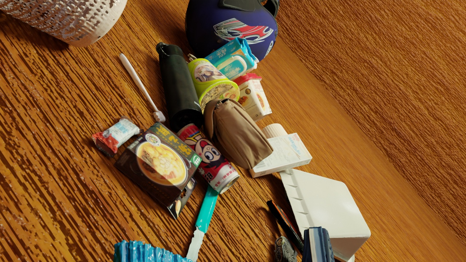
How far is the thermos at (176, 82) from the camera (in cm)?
72.2
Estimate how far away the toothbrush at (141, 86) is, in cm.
66.4
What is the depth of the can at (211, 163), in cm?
61.4
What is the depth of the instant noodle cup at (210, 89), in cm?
80.6
